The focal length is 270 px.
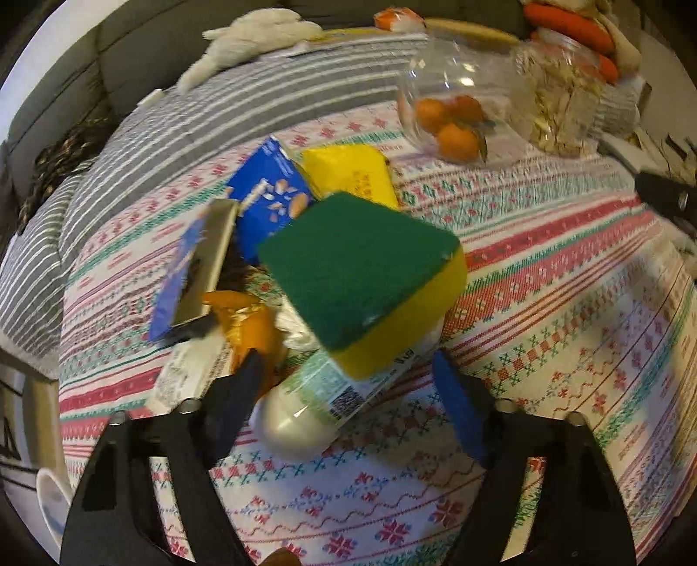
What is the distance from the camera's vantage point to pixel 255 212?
0.16 meters

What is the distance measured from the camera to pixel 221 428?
0.07 metres

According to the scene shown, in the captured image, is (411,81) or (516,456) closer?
(516,456)

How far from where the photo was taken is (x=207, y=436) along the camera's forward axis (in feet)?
0.20

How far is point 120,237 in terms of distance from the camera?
20.8cm

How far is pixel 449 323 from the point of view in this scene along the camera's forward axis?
13.8 centimetres

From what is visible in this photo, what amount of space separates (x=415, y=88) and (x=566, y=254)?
0.16 meters

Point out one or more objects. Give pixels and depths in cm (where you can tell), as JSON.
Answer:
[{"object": "white wrapper", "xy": [192, 370], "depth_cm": 12.6}, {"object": "green label", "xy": [305, 409], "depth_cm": 9.7}, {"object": "patterned tablecloth", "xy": [545, 283], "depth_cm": 14.1}, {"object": "green-and-yellow sponge", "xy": [362, 270], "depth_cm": 9.1}, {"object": "white tub", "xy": [48, 501]}, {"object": "orange wrapper", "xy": [244, 322], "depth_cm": 12.8}]

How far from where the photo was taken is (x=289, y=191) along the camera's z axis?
15.0cm

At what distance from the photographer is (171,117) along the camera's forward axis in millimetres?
242

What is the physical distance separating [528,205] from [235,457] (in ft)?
0.88

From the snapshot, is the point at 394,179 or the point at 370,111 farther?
the point at 370,111

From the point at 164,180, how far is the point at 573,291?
40.5cm

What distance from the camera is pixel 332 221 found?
119 millimetres

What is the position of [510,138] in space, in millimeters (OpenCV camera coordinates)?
(145, -131, 183)

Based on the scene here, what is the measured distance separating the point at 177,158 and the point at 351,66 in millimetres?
235

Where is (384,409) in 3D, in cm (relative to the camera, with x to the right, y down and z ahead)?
(1.8, 6.2, 12.3)

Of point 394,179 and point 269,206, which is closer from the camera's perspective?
point 269,206
